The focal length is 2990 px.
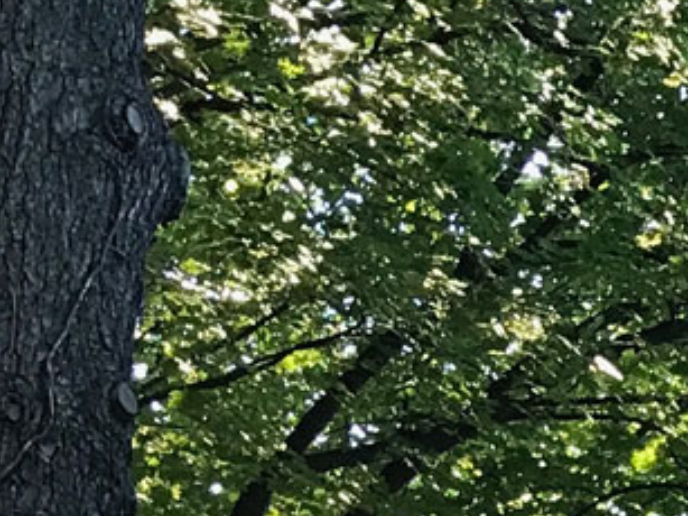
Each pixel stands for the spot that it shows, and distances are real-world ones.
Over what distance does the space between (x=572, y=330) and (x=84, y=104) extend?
12.6ft

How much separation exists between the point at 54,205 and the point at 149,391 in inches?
158

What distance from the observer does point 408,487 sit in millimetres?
8777

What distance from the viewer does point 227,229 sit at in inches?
346

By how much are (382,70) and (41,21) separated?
3921mm

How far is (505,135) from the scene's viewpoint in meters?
8.68

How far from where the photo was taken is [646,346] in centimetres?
875

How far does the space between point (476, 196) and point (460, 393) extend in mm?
617

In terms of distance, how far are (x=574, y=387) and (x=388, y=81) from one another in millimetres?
1037

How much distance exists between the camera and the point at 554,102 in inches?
343

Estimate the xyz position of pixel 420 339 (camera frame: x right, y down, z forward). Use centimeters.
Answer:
(21, 22, 828)

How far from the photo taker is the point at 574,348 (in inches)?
333

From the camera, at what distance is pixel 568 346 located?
847 centimetres

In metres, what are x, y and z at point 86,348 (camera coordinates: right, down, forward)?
(-0.39, 0.14, 4.78)

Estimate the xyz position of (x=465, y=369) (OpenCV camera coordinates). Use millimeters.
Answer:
(338, 309, 8378)

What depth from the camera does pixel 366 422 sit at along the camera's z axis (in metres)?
9.27

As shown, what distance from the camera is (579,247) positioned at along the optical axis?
8377 millimetres
